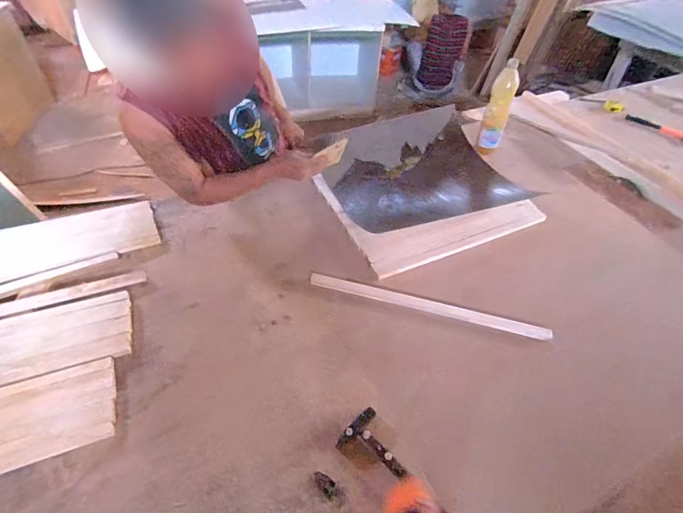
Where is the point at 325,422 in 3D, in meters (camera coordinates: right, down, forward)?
(-0.032, 0.328, 0.762)

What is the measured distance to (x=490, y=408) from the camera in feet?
2.431

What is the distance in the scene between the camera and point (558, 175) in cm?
119.4

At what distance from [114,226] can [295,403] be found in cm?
71.8

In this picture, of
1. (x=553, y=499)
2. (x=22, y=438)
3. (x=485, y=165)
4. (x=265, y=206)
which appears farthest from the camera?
(x=485, y=165)

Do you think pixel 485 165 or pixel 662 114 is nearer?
pixel 485 165

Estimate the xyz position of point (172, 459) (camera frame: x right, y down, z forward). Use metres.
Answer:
(-0.307, 0.369, 0.703)

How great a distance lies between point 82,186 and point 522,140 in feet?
7.504

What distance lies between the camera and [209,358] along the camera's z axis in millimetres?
840

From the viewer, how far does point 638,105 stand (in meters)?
1.559

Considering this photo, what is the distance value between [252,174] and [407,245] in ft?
1.577

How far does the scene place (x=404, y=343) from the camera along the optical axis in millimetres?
871

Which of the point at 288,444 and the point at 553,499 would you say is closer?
the point at 553,499

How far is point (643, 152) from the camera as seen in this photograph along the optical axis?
4.447 ft

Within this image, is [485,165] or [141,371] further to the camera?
[485,165]

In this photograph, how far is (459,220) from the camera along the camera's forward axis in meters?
1.102

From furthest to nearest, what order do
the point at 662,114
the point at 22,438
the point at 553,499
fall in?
the point at 662,114 > the point at 22,438 > the point at 553,499

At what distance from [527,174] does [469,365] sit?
0.780 meters

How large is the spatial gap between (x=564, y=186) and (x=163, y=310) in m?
1.182

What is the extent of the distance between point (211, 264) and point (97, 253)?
0.290 metres

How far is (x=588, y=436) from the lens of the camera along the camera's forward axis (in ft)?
2.003

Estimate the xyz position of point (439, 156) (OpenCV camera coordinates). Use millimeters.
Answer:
(328, -333, 1291)

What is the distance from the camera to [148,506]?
65.7 cm
